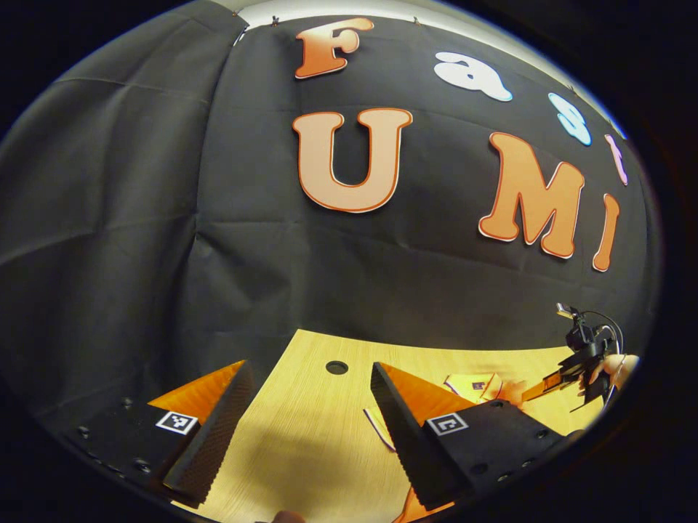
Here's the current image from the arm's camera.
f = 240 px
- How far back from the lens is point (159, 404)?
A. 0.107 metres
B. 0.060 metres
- B
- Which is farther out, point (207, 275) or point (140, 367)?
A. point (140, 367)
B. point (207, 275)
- B
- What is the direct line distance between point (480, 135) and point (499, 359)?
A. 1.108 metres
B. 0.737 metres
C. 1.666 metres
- B
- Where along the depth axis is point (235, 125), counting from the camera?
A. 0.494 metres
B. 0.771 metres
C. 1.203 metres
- A
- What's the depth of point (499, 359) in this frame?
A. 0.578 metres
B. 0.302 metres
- A
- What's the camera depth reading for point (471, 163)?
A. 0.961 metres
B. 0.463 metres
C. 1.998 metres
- B
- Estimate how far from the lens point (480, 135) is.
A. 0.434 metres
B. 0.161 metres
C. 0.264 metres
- A
